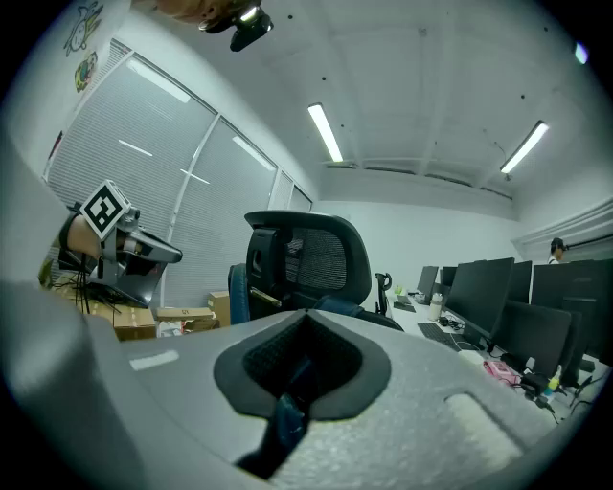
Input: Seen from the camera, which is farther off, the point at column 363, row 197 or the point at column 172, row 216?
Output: point at column 363, row 197
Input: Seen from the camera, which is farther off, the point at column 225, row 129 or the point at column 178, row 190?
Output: point at column 225, row 129
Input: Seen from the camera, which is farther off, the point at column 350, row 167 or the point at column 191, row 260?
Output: point at column 350, row 167
